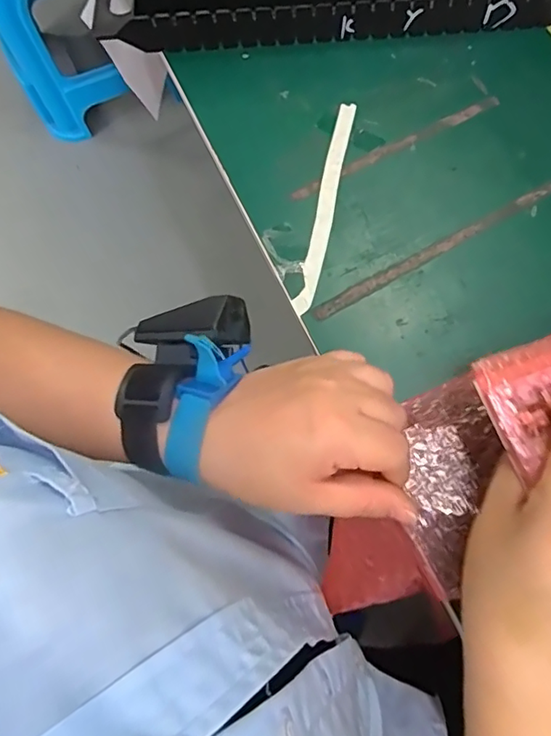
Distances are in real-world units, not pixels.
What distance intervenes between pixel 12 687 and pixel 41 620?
0.017m

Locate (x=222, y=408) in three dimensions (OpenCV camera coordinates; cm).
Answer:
(-2.6, 1.9, 28.1)

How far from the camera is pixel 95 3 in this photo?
39.8cm

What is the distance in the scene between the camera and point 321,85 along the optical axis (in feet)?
1.223

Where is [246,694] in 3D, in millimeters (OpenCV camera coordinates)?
(-8, 111, 200)

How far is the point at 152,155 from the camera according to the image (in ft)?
4.485

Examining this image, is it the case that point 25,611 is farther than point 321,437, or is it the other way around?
point 321,437

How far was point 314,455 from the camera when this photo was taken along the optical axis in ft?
0.838

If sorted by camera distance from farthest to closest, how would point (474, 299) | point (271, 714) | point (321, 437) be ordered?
point (474, 299), point (321, 437), point (271, 714)

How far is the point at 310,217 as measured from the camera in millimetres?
349

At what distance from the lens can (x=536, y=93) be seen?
0.354 meters

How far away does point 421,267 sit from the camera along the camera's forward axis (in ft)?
1.089

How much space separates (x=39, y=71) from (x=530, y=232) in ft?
3.927

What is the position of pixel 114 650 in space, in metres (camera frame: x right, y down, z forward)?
(-0.050, 0.089, 0.188)

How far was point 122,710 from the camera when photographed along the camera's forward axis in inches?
7.12

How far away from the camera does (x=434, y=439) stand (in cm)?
30.3

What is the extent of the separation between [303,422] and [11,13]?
3.938 ft

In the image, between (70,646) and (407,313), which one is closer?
(70,646)

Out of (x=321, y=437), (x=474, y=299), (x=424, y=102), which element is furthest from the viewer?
(x=424, y=102)

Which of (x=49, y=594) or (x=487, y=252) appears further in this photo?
(x=487, y=252)

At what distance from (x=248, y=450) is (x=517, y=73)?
0.351 metres

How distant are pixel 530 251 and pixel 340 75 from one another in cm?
19.9

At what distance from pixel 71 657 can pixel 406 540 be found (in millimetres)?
178
